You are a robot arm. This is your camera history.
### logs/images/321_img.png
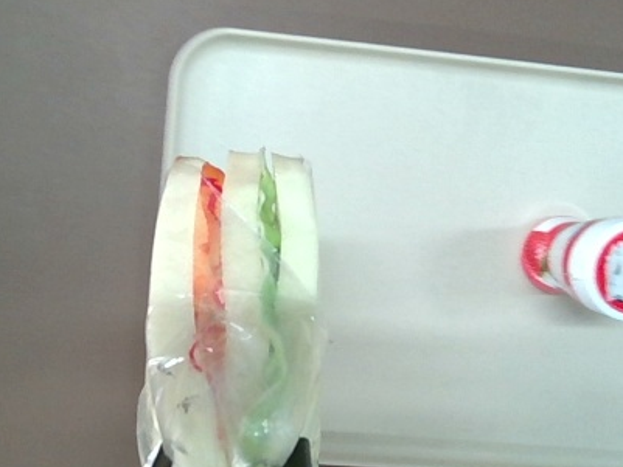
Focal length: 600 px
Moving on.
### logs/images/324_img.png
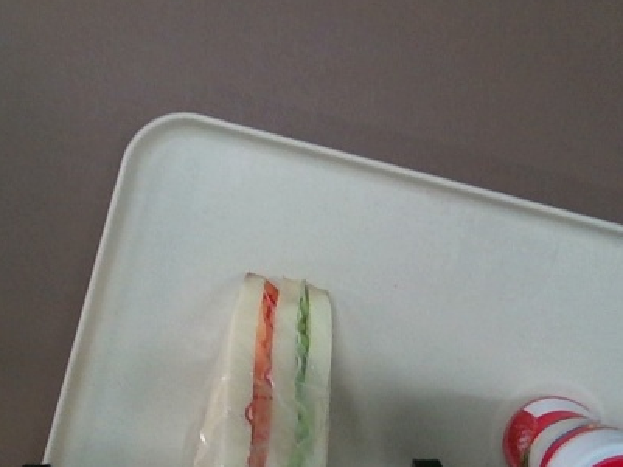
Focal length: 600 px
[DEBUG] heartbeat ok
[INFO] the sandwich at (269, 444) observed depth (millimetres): 241
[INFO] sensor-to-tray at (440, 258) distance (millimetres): 319
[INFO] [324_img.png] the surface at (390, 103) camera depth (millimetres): 326
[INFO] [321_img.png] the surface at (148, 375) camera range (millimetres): 144
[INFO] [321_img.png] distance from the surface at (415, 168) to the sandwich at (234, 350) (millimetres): 259
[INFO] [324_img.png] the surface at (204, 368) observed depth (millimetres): 318
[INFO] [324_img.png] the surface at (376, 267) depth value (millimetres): 319
